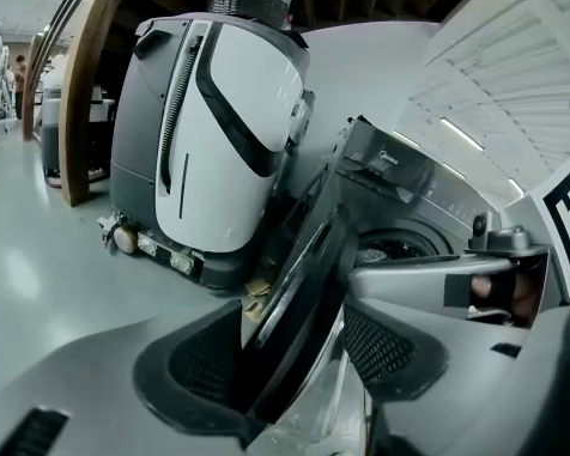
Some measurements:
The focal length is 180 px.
The estimated depth of the spot at (248, 131) from the camera is 51.1 cm.
Between the spot at (210, 232) and the spot at (253, 303), the nearer to the camera turns out to be the spot at (210, 232).
The z-distance from the camera to the spot at (252, 95) is 45.8 cm.
The range from the camera to the spot at (179, 241) is 67.3 cm.
From the lens, the spot at (237, 194) is about 61.2 cm away.
